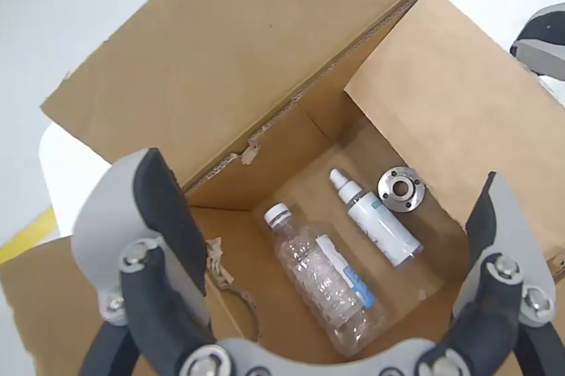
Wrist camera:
3D dist the round metal flange at (401, 190) to the small white bottle at (376, 224):
54 mm
the small white bottle at (376, 224) span:
137 mm
range to the round metal flange at (401, 190):
382 mm
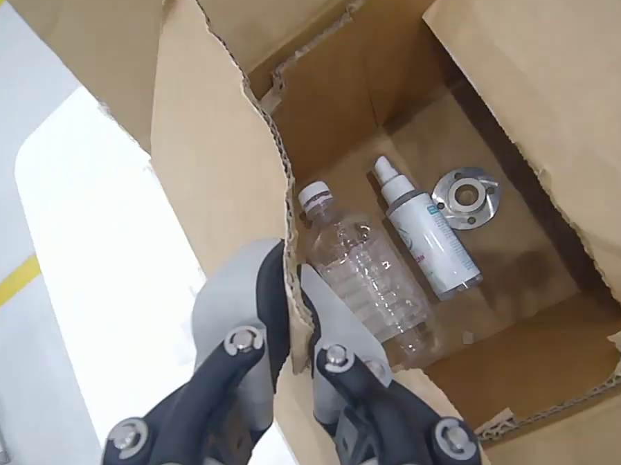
3D dist the box at (562, 74) to the spray bottle at (428, 236):
138 mm
the spray bottle at (428, 236) span:
144 mm
range to the box at (562, 74):
165 mm
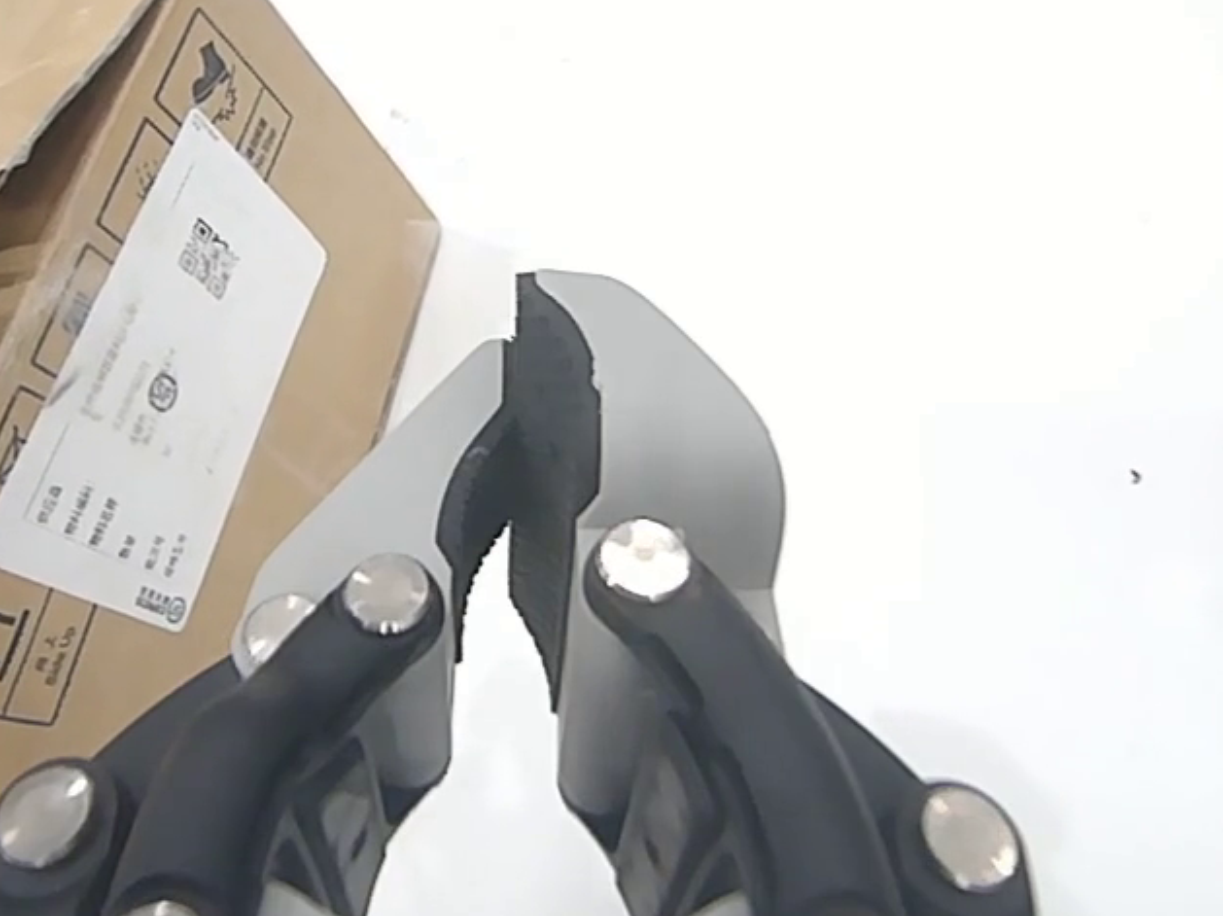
the white label at (154, 372) span:
130 mm
range to the white label at (154, 372):
252 mm
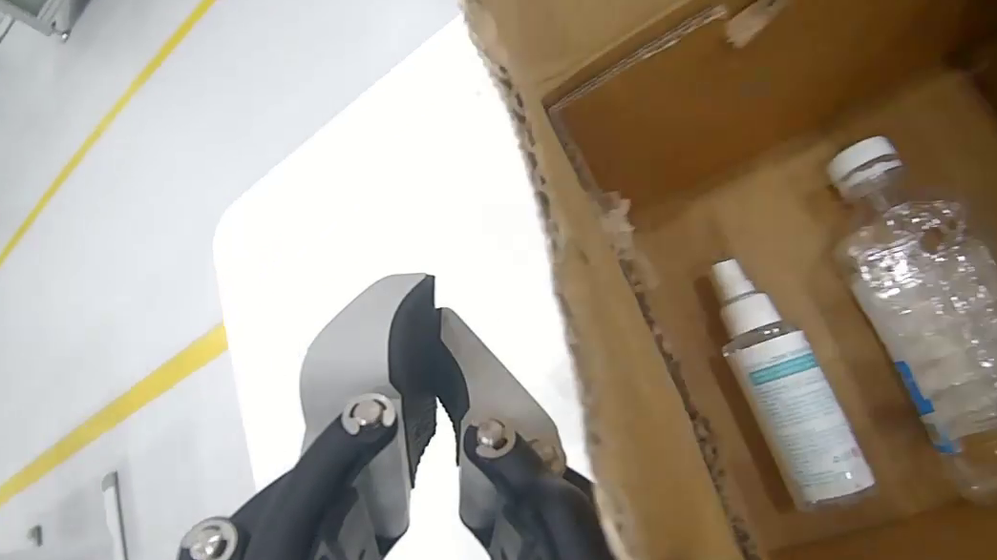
the small white spray bottle at (790, 400) span:
140 mm
range to the small white spray bottle at (790, 400):
232 mm
